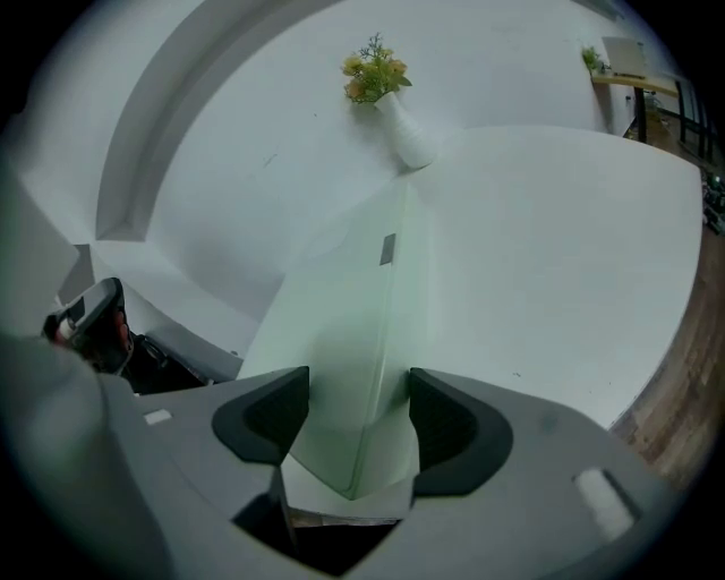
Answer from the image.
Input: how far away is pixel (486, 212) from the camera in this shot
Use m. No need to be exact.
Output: 0.17 m
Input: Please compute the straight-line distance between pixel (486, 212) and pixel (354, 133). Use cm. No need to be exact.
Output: 44 cm
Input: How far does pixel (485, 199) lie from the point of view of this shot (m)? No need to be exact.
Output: 0.18 m
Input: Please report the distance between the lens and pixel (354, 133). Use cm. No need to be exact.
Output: 39 cm
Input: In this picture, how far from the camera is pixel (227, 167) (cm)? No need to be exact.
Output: 36 cm
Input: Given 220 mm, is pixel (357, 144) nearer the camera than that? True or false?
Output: false
